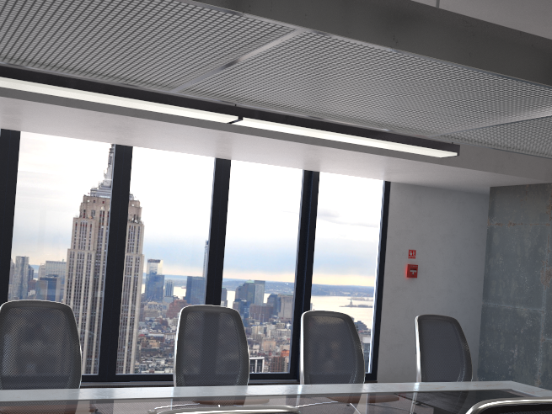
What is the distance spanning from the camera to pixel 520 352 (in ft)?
27.5

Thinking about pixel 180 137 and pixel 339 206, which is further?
pixel 339 206

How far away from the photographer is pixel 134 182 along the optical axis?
26.3 ft

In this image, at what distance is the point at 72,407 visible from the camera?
3394 millimetres

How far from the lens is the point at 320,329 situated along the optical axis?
492cm

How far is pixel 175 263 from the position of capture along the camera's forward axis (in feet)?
26.9

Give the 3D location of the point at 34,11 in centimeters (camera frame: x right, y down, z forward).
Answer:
(-85, -69, 268)

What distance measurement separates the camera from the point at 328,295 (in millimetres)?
9046

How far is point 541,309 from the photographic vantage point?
26.9 feet

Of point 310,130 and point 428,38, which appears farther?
point 310,130

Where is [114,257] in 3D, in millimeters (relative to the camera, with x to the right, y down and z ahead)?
(-1711, 540, 7884)

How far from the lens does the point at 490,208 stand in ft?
29.7

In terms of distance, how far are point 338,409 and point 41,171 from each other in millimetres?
4856

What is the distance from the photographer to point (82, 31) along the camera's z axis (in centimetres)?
289

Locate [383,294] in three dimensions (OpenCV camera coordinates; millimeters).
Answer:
(1353, 1114, 9400)

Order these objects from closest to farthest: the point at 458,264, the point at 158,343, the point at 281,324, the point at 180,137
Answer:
the point at 180,137, the point at 158,343, the point at 281,324, the point at 458,264

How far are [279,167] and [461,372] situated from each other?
408cm

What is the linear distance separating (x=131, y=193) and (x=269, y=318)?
2.19 metres

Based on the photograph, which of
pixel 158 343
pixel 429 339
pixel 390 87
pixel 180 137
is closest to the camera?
pixel 390 87

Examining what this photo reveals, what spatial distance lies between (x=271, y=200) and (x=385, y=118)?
471 cm

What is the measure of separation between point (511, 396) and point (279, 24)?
10.0 ft

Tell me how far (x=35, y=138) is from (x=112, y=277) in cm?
162
